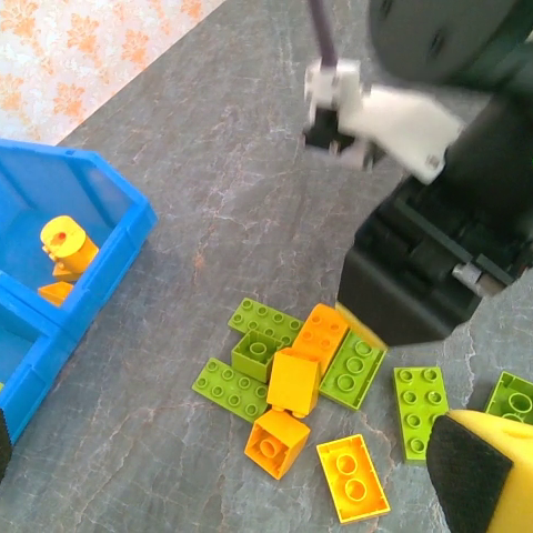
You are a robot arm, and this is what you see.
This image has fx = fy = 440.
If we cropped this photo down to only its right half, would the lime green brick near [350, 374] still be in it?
yes
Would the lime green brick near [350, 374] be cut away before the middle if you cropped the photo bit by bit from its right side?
yes
